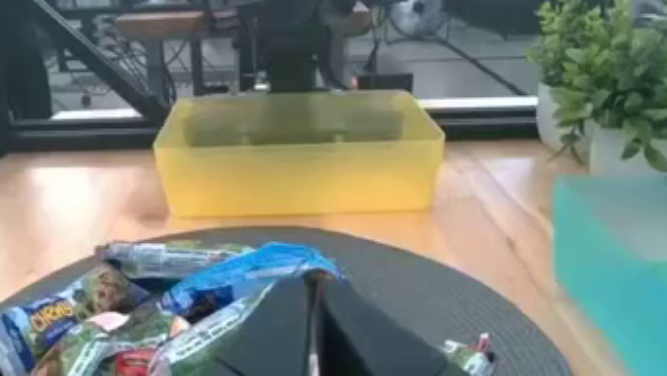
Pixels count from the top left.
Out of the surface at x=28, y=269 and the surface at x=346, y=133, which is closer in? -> surface at x=28, y=269
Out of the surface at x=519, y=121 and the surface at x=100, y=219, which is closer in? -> surface at x=100, y=219
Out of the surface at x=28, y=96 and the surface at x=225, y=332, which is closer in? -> surface at x=225, y=332
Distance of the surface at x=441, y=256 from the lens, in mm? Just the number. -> 498
